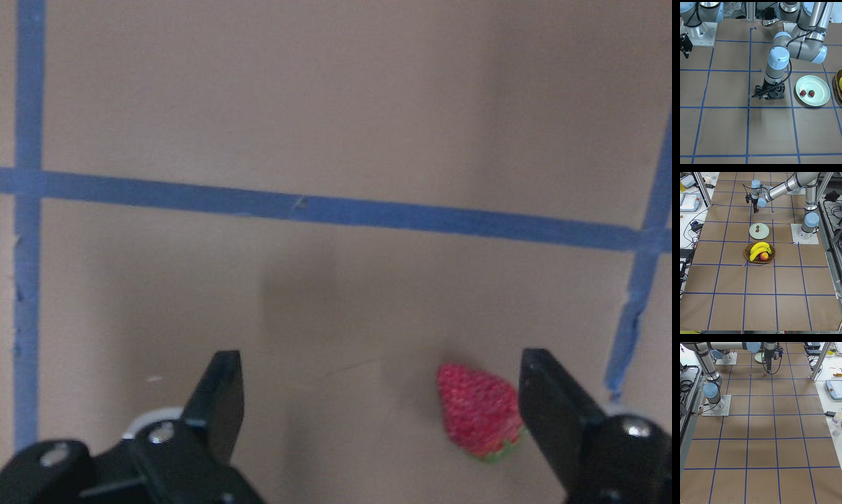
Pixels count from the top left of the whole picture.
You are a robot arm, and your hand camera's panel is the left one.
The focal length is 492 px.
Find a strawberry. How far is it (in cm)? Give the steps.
Position in the image: (480, 411)
Endpoints: (474, 369), (488, 460)
Size in pixels = √((488 - 474)² + (460 - 369)²) = 92 px
Real size ≈ 3.2 cm
Depth = focal length · real size / size in pixels = 492 · 3.2 / 92 = 17.1 cm
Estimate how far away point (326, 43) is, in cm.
17.4
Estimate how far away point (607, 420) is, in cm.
10.7
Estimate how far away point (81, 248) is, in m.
0.185
